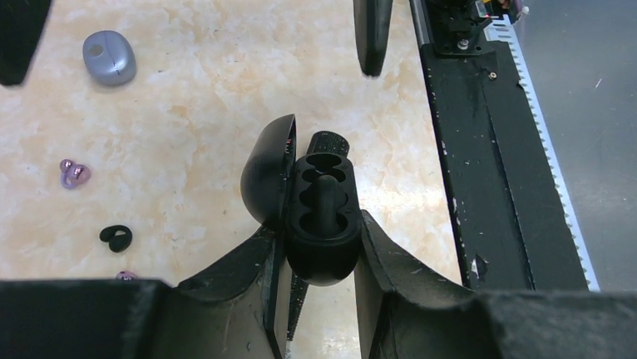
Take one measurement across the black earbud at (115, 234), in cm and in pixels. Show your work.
Real size ≈ 2.6 cm
Endpoints: (108, 226), (127, 247)
Size in pixels = √((127 - 108)² + (247 - 226)²) = 28 px
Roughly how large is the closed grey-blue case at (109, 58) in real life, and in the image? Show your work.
Real size ≈ 6.1 cm
Endpoints: (102, 31), (116, 86)
Size in pixels = √((116 - 102)² + (86 - 31)²) = 57 px
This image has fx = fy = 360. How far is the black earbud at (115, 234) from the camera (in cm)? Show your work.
Depth = focal length · real size / size in pixels = 360 · 2.6 / 28 = 33.4 cm
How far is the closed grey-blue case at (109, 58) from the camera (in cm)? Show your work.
Depth = focal length · real size / size in pixels = 360 · 6.1 / 57 = 38.5 cm
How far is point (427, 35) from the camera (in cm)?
45.4
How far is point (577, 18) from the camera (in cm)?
48.9
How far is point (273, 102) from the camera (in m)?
0.395
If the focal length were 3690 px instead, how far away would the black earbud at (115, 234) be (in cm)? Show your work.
Depth = focal length · real size / size in pixels = 3690 · 2.6 / 28 = 342.6 cm
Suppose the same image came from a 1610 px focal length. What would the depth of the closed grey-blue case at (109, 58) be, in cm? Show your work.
Depth = focal length · real size / size in pixels = 1610 · 6.1 / 57 = 172.3 cm
